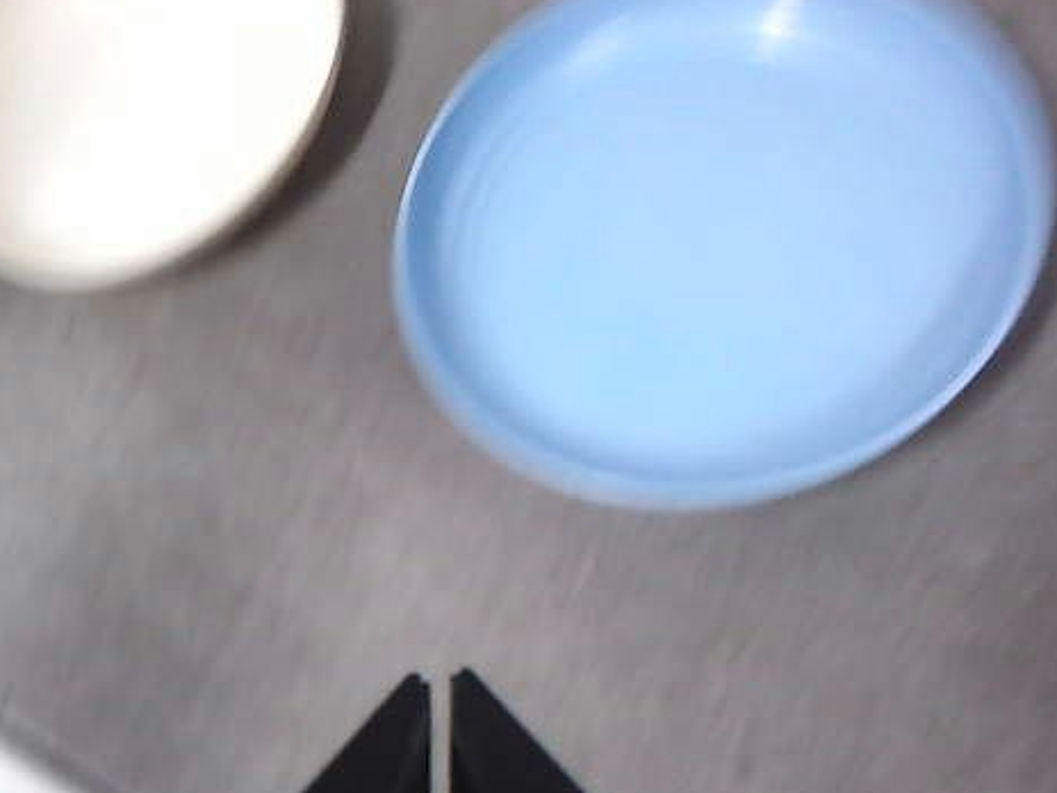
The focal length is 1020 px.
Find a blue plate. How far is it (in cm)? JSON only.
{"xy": [727, 213], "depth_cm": 34.8}
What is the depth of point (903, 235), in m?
0.326
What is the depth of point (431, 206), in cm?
37.1
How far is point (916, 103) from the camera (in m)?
0.338
